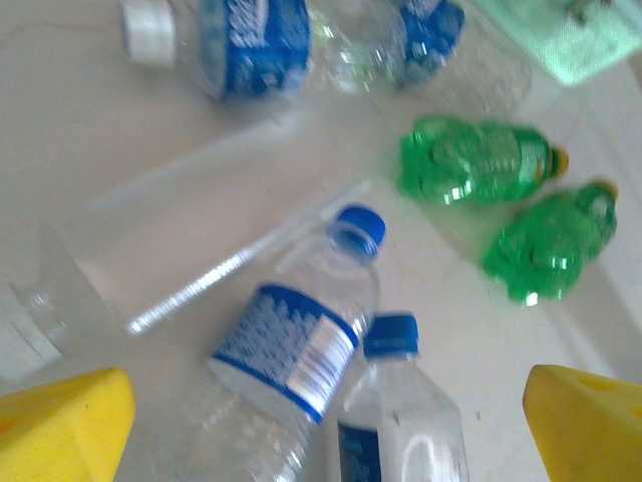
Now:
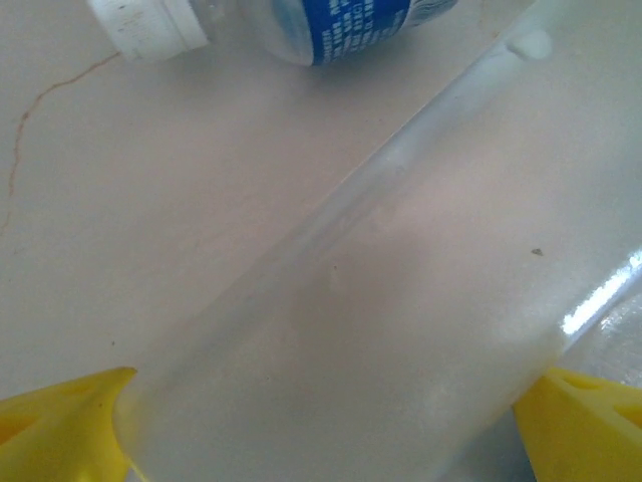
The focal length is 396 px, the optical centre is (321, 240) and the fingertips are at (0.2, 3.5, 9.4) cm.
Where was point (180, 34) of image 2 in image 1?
[162, 56]
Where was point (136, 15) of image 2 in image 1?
[147, 37]
